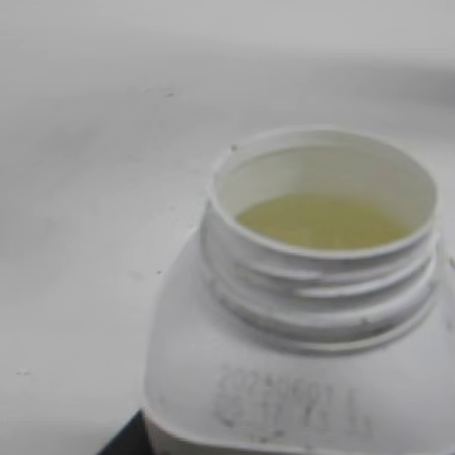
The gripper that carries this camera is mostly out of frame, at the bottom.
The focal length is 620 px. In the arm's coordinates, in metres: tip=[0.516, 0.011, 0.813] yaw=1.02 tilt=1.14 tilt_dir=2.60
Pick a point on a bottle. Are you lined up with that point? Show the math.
Bottle: at (310, 408)
Going straight down, the gripper lands at: (303, 448)
Error right in the image ≈ 0.001 m
Error up in the image ≈ -0.013 m, after correcting for the viewing angle (in raw pixels, the point is above the landing spot)
Image right, in the arm's axes = (cos(yaw), sin(yaw)) = (cos(1.02), sin(1.02)) = (0.523, 0.852)
Image up, in the arm's axes = (-sin(yaw), cos(yaw)) = (-0.852, 0.523)
Move = error right × image right + error up × image up = 0.001 × (0.523, 0.852) + (-0.013) × (-0.852, 0.523) = (0.012, -0.006) m
Goal = tip + move = (0.516, 0.011) + (0.012, -0.006) = (0.528, 0.005) m
Distance to move = √(0.012² + (-0.006)²) = 0.013 m
Lined up (within 0.02 m)? 0.013 < 0.02, so yes
